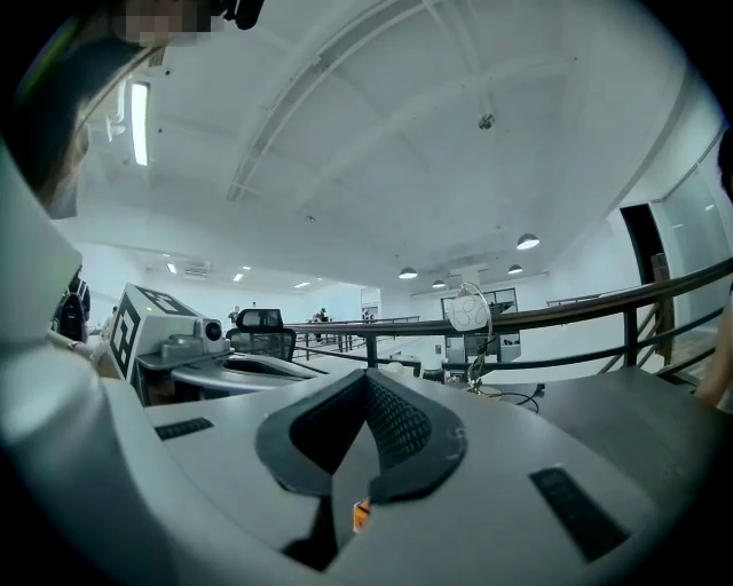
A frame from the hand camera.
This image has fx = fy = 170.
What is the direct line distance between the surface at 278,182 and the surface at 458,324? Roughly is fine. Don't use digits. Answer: three hundred forty-six centimetres
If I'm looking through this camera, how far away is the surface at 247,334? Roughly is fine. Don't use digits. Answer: one hundred nine centimetres
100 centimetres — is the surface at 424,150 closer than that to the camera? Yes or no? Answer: no
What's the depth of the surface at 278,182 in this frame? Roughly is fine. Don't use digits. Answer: two hundred sixty-one centimetres
